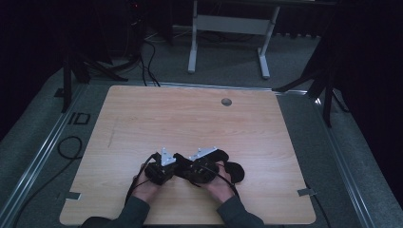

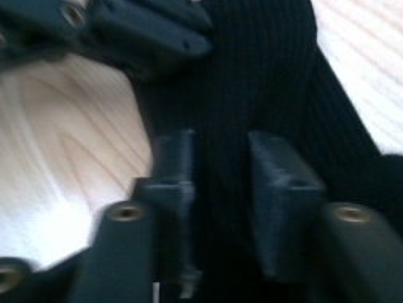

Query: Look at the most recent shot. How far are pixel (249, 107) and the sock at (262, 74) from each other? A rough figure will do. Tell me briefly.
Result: About 0.01 meters, straight-line.
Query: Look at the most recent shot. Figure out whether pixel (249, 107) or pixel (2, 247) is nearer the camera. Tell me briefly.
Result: The closer one is pixel (249, 107).
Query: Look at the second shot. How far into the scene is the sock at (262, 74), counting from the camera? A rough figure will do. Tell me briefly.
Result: Estimated at 0.10 meters.
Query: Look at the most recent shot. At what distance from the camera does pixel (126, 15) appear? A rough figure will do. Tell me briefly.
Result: Estimated at 0.10 meters.
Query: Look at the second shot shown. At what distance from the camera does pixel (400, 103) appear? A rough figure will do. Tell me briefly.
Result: The camera is 0.13 meters from pixel (400, 103).
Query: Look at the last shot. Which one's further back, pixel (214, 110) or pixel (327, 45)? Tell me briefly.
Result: The more distant is pixel (327, 45).
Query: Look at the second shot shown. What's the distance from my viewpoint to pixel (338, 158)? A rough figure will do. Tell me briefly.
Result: I'd estimate 0.10 meters.
